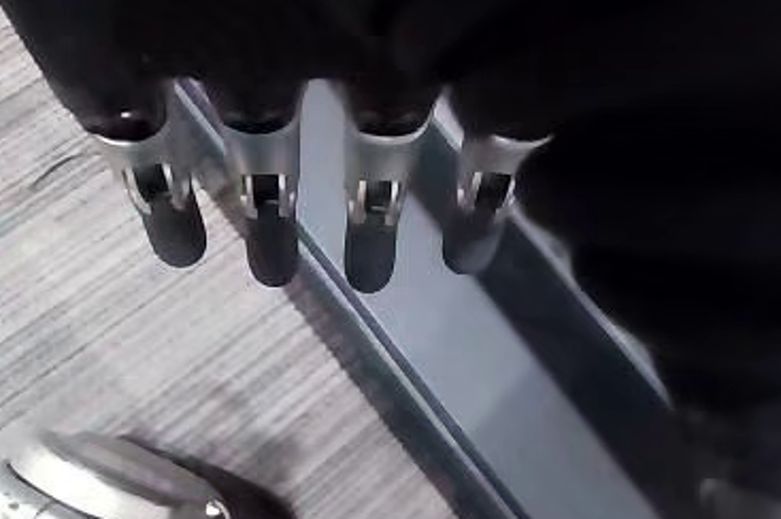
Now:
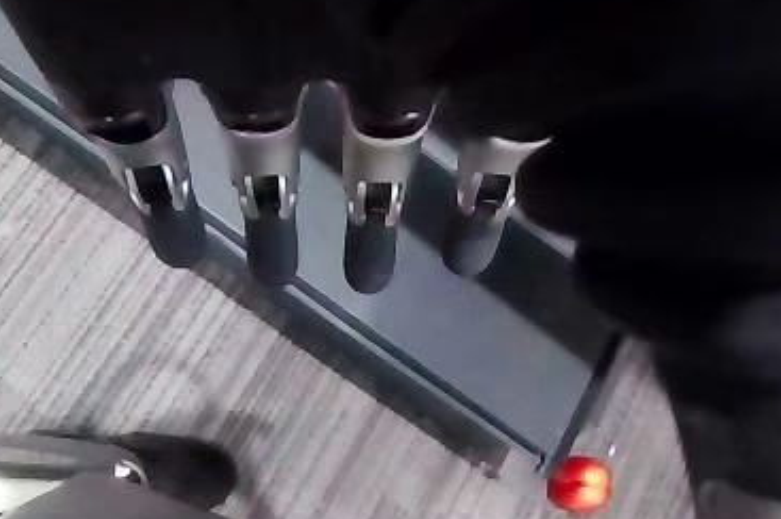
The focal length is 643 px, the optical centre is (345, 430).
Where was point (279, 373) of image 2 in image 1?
[366, 453]
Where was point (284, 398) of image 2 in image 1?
[363, 479]
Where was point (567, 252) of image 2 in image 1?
hidden
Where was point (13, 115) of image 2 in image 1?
[210, 156]
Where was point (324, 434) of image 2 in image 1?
out of view
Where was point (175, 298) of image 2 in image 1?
[293, 355]
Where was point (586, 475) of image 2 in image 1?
out of view
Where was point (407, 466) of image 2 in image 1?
out of view
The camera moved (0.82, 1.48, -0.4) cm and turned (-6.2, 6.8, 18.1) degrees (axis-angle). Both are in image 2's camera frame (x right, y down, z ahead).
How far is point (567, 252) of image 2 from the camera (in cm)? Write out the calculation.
Same point in image 1: hidden, so can't triangulate
Depth by eye ≈ 54.9 cm
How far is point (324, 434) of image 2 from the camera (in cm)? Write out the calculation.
Same point in image 1: out of view, so can't triangulate
Depth by eye ≈ 61.6 cm
